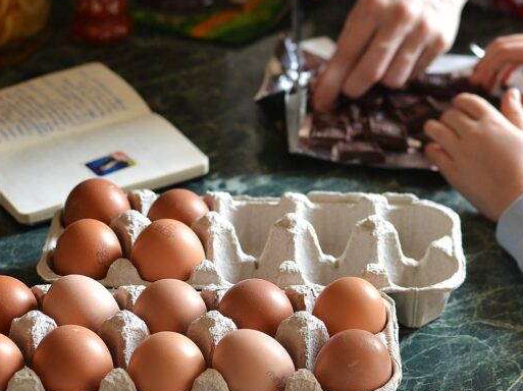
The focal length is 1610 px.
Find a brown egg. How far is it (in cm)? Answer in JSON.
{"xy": [253, 364], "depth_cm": 83.6}
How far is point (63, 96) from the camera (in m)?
1.161
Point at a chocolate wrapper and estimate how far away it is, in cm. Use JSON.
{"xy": [377, 115], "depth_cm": 111.1}
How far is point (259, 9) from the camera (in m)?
1.318
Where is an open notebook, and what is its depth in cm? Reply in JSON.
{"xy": [69, 141], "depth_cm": 110.7}
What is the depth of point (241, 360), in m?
0.836
